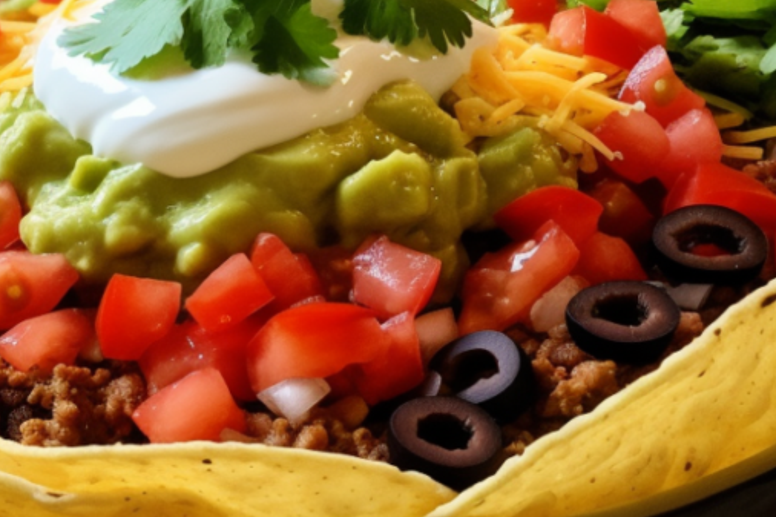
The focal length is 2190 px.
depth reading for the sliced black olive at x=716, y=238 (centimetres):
35.2
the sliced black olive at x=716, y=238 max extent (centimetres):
1.8
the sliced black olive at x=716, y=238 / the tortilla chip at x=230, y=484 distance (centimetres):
9.7
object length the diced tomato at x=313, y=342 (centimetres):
2.1
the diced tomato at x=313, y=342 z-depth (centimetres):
33.4
